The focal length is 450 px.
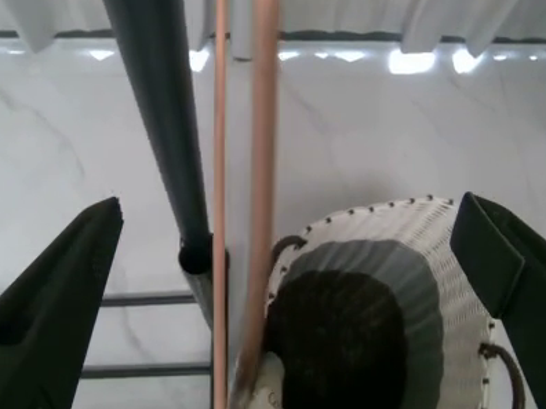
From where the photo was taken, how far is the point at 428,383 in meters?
0.739

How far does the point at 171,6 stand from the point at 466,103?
51.96 inches

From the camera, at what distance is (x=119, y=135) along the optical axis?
1136 mm

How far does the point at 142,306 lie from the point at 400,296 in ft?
1.848

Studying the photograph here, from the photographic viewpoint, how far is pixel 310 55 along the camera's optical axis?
1.279 meters

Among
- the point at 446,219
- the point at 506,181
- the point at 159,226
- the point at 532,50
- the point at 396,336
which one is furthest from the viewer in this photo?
the point at 532,50

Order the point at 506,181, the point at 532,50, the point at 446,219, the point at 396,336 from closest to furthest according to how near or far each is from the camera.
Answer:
the point at 446,219
the point at 396,336
the point at 506,181
the point at 532,50

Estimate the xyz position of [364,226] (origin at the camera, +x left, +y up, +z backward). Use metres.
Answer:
(-0.145, -0.035, -0.716)

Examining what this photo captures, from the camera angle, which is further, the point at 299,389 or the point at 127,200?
the point at 127,200

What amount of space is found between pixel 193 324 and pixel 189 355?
0.069 meters

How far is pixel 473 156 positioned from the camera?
4.042 ft

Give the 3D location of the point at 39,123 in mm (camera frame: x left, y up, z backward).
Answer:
(596, 208, -1121)

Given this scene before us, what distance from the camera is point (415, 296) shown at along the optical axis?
2.756 feet

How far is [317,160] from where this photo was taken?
3.863ft

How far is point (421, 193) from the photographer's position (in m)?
1.174

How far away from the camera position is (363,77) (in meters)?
1.277

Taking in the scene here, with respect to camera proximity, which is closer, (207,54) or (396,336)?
(396,336)

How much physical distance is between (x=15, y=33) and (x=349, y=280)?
1.066 meters

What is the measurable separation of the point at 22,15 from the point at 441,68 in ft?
3.699

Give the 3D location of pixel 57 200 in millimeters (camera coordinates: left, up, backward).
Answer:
(524, 10, -1064)

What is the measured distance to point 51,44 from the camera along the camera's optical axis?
1.185m

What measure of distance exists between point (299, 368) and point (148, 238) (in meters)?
0.461

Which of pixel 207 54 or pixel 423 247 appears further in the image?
pixel 207 54
